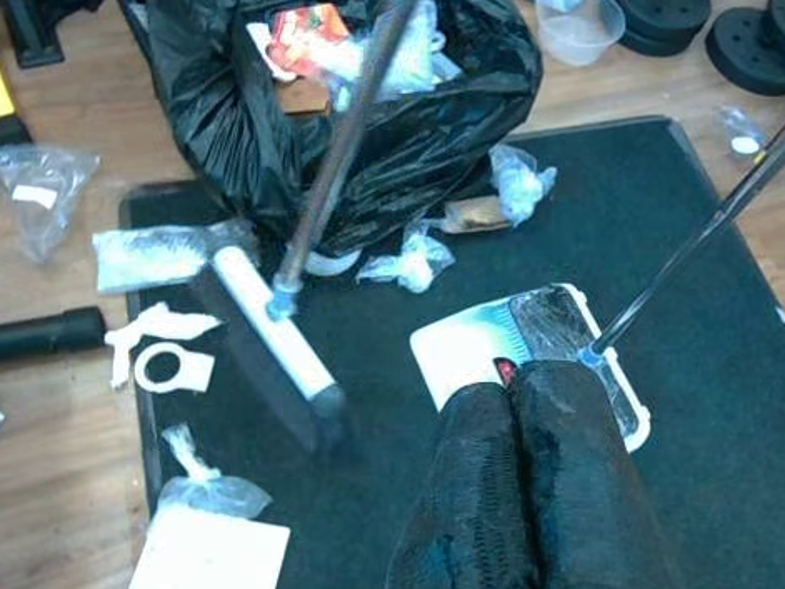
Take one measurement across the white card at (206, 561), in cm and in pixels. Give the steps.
True span ~ 14.2 cm
Edge pixels: (144, 548), (276, 576)
Span in the image = sqrt((276 - 144)**2 + (576 - 548)**2) = 135 px
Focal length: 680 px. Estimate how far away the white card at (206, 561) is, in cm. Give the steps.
Depth = focal length * true span / span in the image = 680 * 14.2 / 135 = 71.5 cm
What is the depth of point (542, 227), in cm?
101.0
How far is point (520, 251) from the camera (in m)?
0.985
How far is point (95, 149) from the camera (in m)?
0.924
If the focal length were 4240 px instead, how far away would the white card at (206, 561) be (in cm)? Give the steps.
Depth = focal length * true span / span in the image = 4240 * 14.2 / 135 = 446.0 cm
